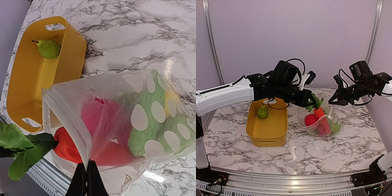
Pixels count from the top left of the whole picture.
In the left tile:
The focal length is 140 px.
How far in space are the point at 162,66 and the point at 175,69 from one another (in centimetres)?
3.4

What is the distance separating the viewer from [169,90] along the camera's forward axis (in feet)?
0.921

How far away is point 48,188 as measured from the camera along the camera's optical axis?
0.425 m

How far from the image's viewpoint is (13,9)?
597 millimetres

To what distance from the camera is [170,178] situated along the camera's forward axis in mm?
263

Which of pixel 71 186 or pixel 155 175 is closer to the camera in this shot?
pixel 71 186

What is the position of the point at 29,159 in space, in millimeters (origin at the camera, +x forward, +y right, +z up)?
(109, -61, -57)

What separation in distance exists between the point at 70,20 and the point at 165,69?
1.177 feet

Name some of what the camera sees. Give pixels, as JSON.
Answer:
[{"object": "zipper", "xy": [67, 123]}]

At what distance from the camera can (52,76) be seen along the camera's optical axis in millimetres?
451

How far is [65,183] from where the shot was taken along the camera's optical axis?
0.394m

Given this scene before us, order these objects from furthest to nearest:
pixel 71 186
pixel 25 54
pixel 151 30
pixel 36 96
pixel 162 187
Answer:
pixel 36 96 > pixel 25 54 > pixel 151 30 > pixel 162 187 > pixel 71 186

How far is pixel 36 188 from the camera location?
0.455 m

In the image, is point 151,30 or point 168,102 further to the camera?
point 151,30

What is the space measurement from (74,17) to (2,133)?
0.466 m

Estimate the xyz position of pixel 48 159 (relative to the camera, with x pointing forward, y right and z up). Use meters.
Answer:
(0.436, -0.167, -0.213)

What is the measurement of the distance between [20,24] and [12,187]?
3.097 ft

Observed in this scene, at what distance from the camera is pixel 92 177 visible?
0.072m
